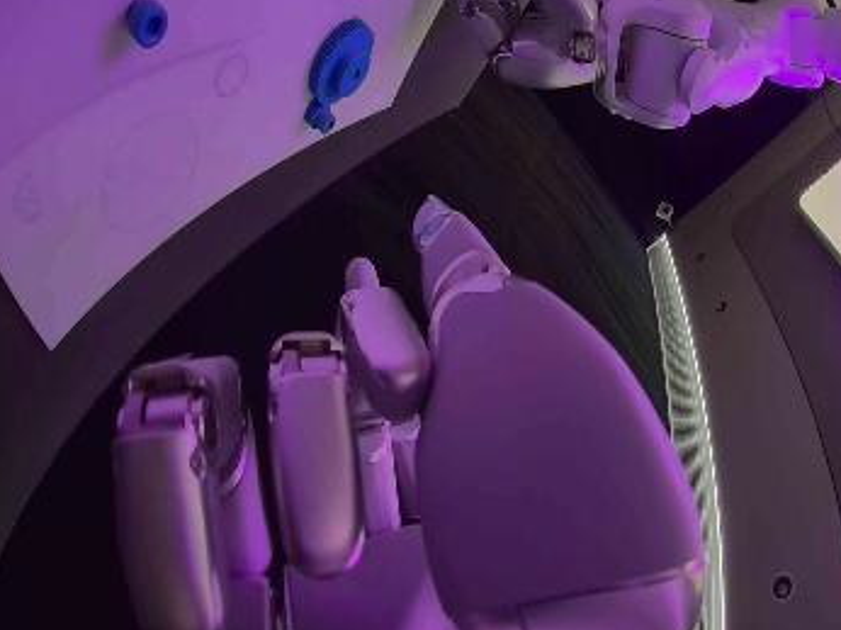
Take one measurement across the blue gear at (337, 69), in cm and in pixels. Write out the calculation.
True span ~ 8.0 cm
Edge pixels: (307, 123), (364, 24)
Span in pixels = sqrt((364 - 307)**2 + (123 - 24)**2) = 114 px
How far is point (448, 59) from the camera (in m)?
0.440
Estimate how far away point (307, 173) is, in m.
0.337
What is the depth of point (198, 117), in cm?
13.8
